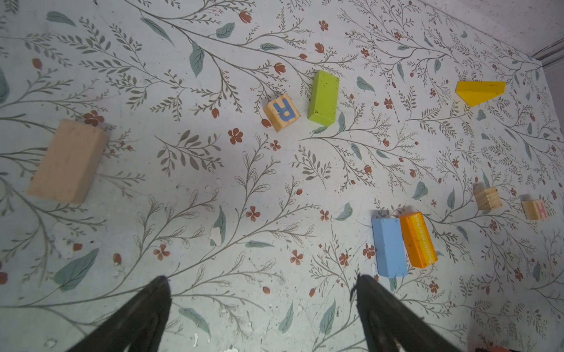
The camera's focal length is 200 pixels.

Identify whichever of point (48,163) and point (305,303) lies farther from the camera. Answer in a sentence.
Looking at point (48,163) and point (305,303), the one further back is point (305,303).
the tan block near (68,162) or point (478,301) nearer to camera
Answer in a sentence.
Comparing the tan block near (68,162) with point (478,301), the nearer to the camera is the tan block near (68,162).
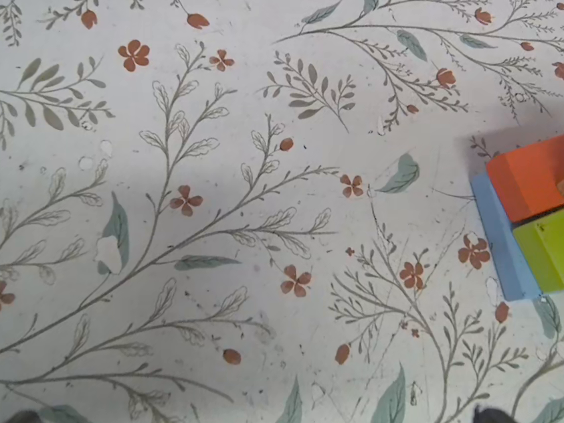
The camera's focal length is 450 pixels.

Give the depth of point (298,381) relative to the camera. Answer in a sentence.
From the viewpoint of this photo, point (298,381) is 7.9 inches away.
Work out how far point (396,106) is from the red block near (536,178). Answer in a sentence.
In the real scene, point (396,106) and the red block near (536,178) are separated by 3.0 inches, point to point.
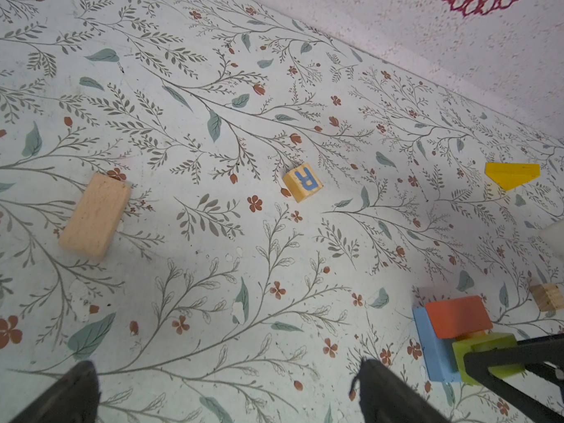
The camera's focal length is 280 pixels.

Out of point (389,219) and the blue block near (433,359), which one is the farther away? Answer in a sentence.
For point (389,219) versus the blue block near (433,359), the deeper object is point (389,219).
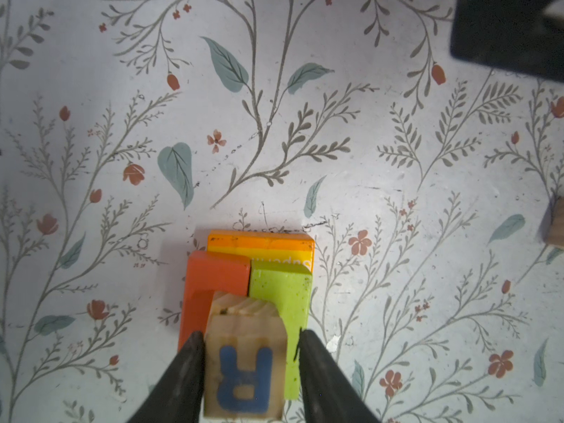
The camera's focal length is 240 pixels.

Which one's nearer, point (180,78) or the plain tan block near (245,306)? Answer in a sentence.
Looking at point (180,78) and the plain tan block near (245,306), the camera sits closer to the plain tan block near (245,306).
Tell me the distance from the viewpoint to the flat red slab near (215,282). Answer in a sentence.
The flat red slab near (215,282) has a depth from the camera of 4.3 inches.
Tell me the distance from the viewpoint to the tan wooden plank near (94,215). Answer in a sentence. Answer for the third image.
The tan wooden plank near (94,215) is at a depth of 7.2 inches.
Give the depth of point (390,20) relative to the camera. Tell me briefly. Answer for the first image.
The z-distance from the camera to point (390,20) is 13.2 inches.
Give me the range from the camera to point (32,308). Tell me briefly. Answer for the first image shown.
Measured from the camera, point (32,308) is 5.6 inches away.
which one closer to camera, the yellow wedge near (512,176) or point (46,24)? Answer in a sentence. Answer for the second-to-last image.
When the yellow wedge near (512,176) and point (46,24) are compared by distance to the camera, the closer is point (46,24).
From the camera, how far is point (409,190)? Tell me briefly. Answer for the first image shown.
Point (409,190) has a depth from the camera of 10.6 inches.
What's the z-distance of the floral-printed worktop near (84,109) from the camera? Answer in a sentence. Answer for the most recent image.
The distance from the camera to the floral-printed worktop near (84,109) is 4.7 inches.
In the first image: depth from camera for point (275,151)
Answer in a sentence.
Relative to the camera, point (275,151) sits at a depth of 8.8 inches.
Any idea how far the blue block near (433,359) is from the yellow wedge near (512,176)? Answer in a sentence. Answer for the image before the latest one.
From the blue block near (433,359) to the yellow wedge near (512,176) it is 13.1 inches.
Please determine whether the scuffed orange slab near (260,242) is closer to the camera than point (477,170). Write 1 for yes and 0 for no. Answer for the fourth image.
1
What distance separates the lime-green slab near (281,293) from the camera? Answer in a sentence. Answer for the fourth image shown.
Along the camera's viewing axis, the lime-green slab near (281,293) is 4.5 inches out.
